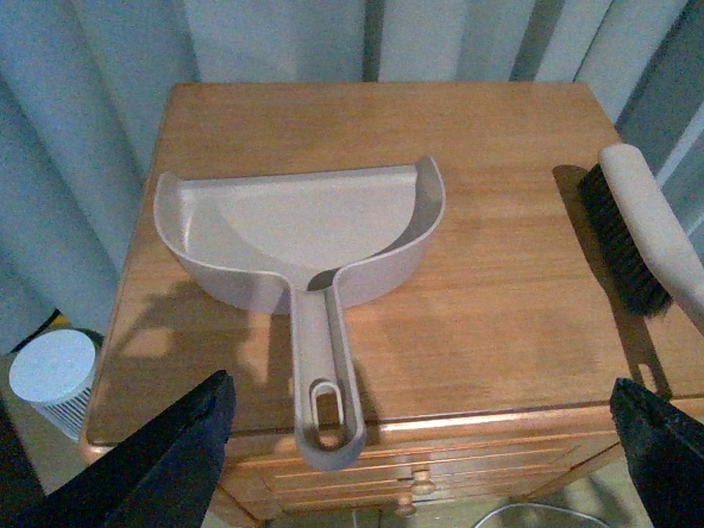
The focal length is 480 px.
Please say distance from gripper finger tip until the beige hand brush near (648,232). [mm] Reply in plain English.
Straight-line range from the fingertips to the beige hand brush near (648,232): 317 mm.
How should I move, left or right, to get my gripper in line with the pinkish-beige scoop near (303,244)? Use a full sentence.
To bring the tool in line with the pinkish-beige scoop near (303,244), nudge it left.
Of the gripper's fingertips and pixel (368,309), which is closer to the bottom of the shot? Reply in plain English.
The gripper's fingertips are closer to the bottom edge than pixel (368,309).
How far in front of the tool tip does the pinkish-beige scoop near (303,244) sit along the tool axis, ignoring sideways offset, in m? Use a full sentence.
Depth-wise, along the approach, the pinkish-beige scoop near (303,244) lies in front of the fingers by 0.278 m.
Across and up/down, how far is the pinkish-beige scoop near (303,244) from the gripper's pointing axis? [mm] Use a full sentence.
To line the gripper up with the pinkish-beige scoop near (303,244) in its own frame, it should move 71 mm left and 92 mm down.
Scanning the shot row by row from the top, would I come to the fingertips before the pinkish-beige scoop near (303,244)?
No.
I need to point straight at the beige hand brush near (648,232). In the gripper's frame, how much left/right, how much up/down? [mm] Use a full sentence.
The sideways and vertical offset from the gripper's axis to the beige hand brush near (648,232) is 190 mm right and 67 mm down.
